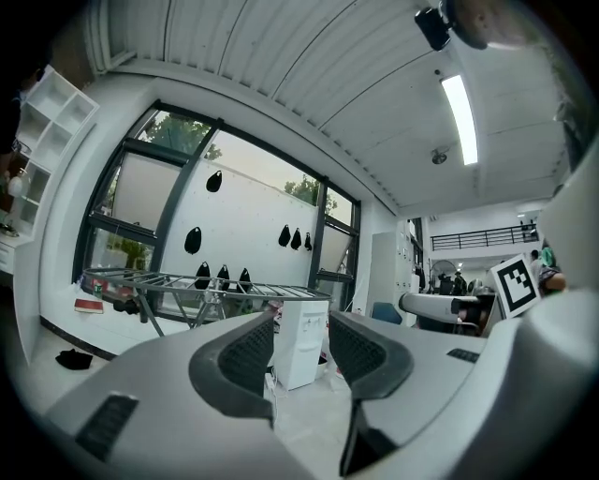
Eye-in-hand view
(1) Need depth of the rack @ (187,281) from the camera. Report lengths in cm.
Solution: approximately 108.2 cm
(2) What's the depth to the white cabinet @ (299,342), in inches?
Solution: approximately 37.9 in
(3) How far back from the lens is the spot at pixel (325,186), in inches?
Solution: approximately 80.8 in
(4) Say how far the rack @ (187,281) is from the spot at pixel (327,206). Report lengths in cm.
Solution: approximately 204.3 cm
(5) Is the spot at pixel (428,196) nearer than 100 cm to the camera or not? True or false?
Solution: false
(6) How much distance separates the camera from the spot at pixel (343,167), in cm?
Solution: approximately 191.2 cm
